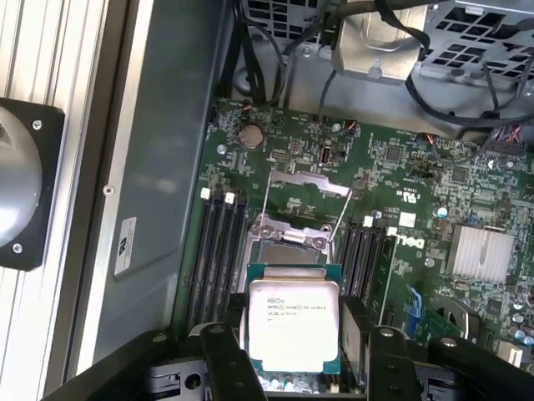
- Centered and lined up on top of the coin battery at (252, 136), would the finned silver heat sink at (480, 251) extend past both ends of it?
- Yes
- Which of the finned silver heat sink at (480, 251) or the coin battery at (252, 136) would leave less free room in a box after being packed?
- The finned silver heat sink
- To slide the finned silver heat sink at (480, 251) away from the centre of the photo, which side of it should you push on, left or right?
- Left
